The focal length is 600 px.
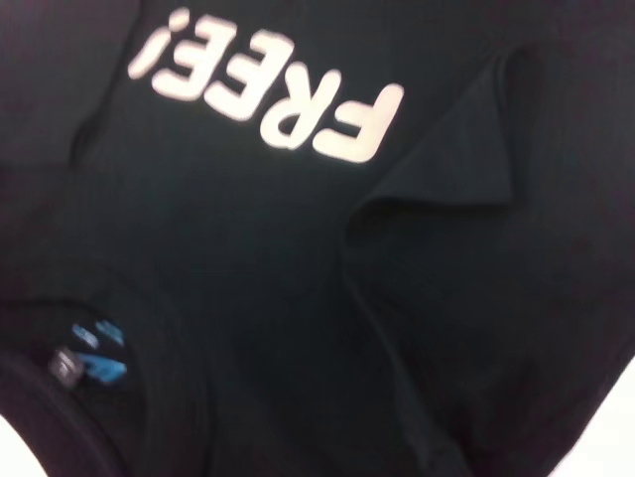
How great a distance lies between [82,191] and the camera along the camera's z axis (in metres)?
0.345

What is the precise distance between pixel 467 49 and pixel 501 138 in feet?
0.188

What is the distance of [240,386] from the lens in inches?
10.63

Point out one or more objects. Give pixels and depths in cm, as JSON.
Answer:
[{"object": "shirt", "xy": [299, 279], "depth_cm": 28.5}, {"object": "label", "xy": [94, 352], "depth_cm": 29.9}]

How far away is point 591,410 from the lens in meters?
0.227

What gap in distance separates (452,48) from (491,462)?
0.660ft

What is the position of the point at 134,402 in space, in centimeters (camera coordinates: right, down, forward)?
(-8.8, 7.5, 28.1)

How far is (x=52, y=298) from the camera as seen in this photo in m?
0.320

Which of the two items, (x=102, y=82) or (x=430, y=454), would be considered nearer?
(x=430, y=454)

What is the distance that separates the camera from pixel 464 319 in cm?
25.3

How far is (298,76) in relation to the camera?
1.098 ft

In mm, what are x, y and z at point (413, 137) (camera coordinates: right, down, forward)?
(45, -51, 298)

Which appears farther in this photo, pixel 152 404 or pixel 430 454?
pixel 152 404

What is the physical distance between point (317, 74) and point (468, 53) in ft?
0.266

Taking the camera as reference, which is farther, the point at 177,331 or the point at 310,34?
the point at 310,34

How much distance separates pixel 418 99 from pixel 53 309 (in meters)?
0.218

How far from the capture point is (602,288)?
0.244 meters

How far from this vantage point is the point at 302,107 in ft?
1.067
